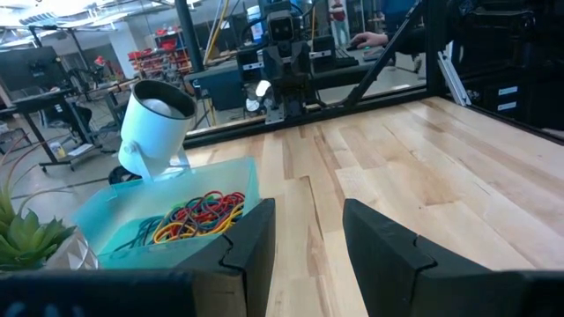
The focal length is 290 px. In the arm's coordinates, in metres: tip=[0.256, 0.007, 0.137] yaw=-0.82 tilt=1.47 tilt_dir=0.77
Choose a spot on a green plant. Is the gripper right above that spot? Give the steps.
Green plant: pixel (32, 240)
Spot straight below the gripper: below the picture
Error right in the picture ≈ -0.191 m
Error up in the picture ≈ 0.058 m
Picture right, in the arm's axes = (cos(yaw), sin(yaw)) = (cos(-0.82), sin(-0.82)) = (0.682, -0.731)
Picture up, in the arm's axes = (-sin(yaw), cos(yaw)) = (0.731, 0.682)
Move = error right × picture right + error up × picture up = -0.191 × (0.682, -0.731) + 0.058 × (0.731, 0.682) = (-0.088, 0.179) m
Target = tip + move = (0.256, 0.007) + (-0.088, 0.179) = (0.168, 0.186) m
Length of the move = √((-0.088)² + 0.179²) = 0.199 m
Lined up (within 0.02 m)? 0.199 ≥ 0.02, so no
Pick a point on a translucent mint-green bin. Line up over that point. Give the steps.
Translucent mint-green bin: pixel (129, 202)
Spot straight below the gripper: below the picture
Error right in the picture ≈ -0.265 m
Error up in the picture ≈ 0.254 m
Picture right, in the arm's axes = (cos(yaw), sin(yaw)) = (cos(-0.82), sin(-0.82)) = (0.682, -0.731)
Picture up, in the arm's axes = (-sin(yaw), cos(yaw)) = (0.731, 0.682)
Move = error right × picture right + error up × picture up = -0.265 × (0.682, -0.731) + 0.254 × (0.731, 0.682) = (0.005, 0.367) m
Target = tip + move = (0.256, 0.007) + (0.005, 0.367) = (0.261, 0.374) m
Length of the move = √(0.005² + 0.367²) = 0.367 m
Lined up already (within 0.02 m)? 0.367 ≥ 0.02, so no
